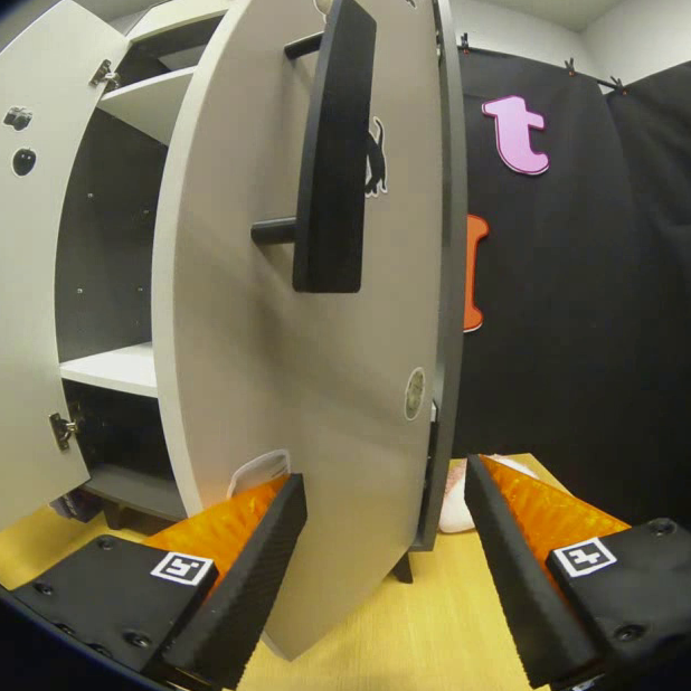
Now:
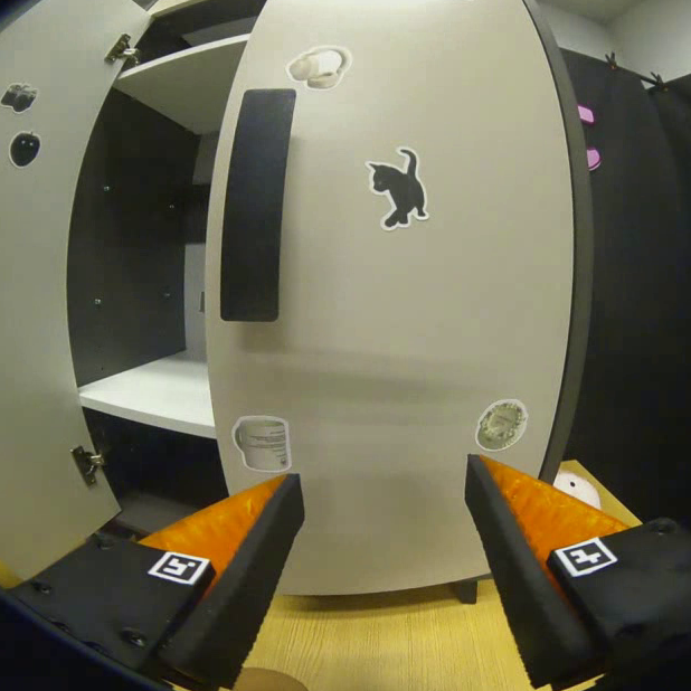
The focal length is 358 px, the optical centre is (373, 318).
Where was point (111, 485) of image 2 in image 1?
[82, 451]
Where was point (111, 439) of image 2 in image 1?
[85, 413]
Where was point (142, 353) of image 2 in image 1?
[116, 337]
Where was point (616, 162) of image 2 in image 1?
[564, 165]
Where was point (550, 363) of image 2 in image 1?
[430, 333]
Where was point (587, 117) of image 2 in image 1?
[537, 123]
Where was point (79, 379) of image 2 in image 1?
[61, 355]
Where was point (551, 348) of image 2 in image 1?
[430, 320]
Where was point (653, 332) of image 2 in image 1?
[601, 328]
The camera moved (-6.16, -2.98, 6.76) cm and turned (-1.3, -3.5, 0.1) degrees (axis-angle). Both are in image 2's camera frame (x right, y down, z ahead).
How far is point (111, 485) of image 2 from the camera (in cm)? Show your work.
Match in image 1: (82, 451)
Lens distortion: too large to triangulate
Estimated depth ≈ 32.6 cm
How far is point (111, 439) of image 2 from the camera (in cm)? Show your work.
Match in image 1: (85, 413)
Lens distortion: too large to triangulate
Estimated depth ≈ 34.6 cm
